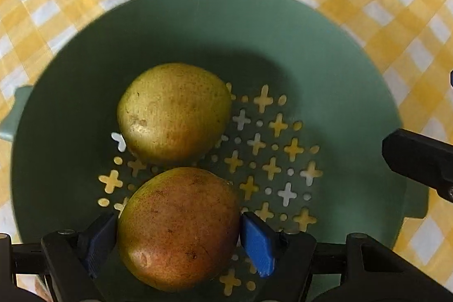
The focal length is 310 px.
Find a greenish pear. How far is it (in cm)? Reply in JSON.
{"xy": [174, 112], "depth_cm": 15.9}
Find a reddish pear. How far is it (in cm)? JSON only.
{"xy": [180, 225], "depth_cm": 12.1}
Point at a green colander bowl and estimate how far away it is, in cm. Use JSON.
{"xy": [64, 101], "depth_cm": 16.4}
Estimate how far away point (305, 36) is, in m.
0.160
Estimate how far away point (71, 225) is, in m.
0.157
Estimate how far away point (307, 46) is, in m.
0.165
